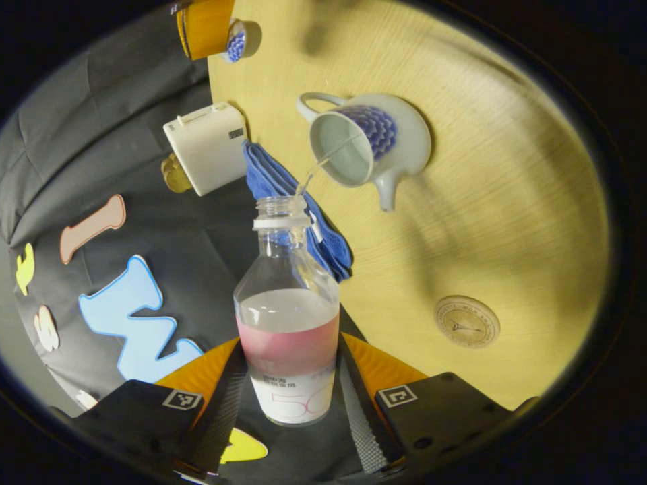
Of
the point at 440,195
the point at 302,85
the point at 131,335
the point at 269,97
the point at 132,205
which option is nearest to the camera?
the point at 440,195

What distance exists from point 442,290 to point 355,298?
245 millimetres

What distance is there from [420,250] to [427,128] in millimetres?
151

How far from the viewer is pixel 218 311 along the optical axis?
43.0 centimetres

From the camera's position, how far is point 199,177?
16.02 inches

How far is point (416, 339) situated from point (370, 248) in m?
0.22

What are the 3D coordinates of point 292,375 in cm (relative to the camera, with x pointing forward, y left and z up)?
(9.5, 1.3, -8.2)

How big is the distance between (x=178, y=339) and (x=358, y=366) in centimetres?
49.0

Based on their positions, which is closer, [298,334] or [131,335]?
[298,334]

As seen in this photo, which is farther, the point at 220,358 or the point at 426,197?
the point at 426,197

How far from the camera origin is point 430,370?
342 millimetres

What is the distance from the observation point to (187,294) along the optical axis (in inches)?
16.46

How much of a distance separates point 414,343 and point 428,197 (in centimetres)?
31.8

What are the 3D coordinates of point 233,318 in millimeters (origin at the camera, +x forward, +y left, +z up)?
(437, 201, -201)

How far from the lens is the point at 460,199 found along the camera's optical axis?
158 mm

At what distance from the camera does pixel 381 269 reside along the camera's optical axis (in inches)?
12.64

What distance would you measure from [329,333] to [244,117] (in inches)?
17.77

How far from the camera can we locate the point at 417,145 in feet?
0.44

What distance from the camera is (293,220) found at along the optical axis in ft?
0.34

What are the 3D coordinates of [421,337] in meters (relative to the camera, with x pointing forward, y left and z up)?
(0.320, -0.182, -0.187)

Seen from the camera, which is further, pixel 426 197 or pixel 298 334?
pixel 426 197

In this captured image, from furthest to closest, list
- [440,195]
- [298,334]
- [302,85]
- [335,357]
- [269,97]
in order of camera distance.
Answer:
1. [269,97]
2. [302,85]
3. [440,195]
4. [335,357]
5. [298,334]

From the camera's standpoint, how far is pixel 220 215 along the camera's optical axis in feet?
1.65
